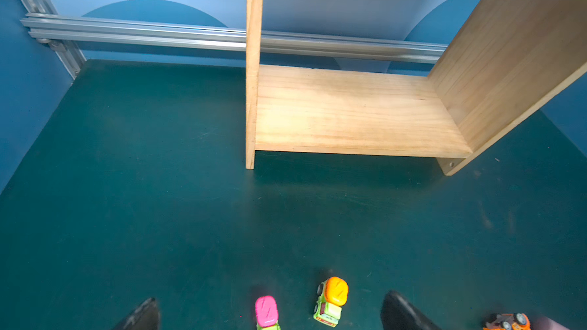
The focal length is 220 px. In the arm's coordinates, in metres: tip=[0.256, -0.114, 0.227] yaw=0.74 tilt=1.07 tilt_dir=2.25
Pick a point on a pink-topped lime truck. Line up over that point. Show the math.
Pink-topped lime truck: at (268, 323)
Going straight down, the gripper lands at: (247, 329)
Error right in the picture ≈ 0.022 m
Error up in the picture ≈ 0.004 m
Picture right, in the arm's axes = (cos(yaw), sin(yaw)) = (cos(0.74), sin(0.74)) = (0.738, 0.674)
Picture up, in the arm's axes = (-sin(yaw), cos(yaw)) = (-0.674, 0.738)
Move = error right * picture right + error up * picture up = 0.022 * (0.738, 0.674) + 0.004 * (-0.674, 0.738) = (0.014, 0.018) m
New position = tip + move = (0.256, -0.114) + (0.014, 0.018) = (0.270, -0.096) m
Distance to move = sqrt(0.014^2 + 0.018^2) = 0.023 m
Lined up to begin with (within 0.02 m)? 0.023 >= 0.02, so no
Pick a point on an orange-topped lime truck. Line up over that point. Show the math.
Orange-topped lime truck: at (330, 301)
Going straight down, the gripper lands at: (247, 329)
Error right in the picture ≈ 0.099 m
Error up in the picture ≈ 0.025 m
Picture right, in the arm's axes = (cos(yaw), sin(yaw)) = (cos(0.74), sin(0.74)) = (0.738, 0.674)
Picture up, in the arm's axes = (-sin(yaw), cos(yaw)) = (-0.674, 0.738)
Move = error right * picture right + error up * picture up = 0.099 * (0.738, 0.674) + 0.025 * (-0.674, 0.738) = (0.056, 0.085) m
New position = tip + move = (0.256, -0.114) + (0.056, 0.085) = (0.312, -0.029) m
Distance to move = sqrt(0.056^2 + 0.085^2) = 0.102 m
Lined up to begin with (within 0.02 m)? 0.102 >= 0.02, so no
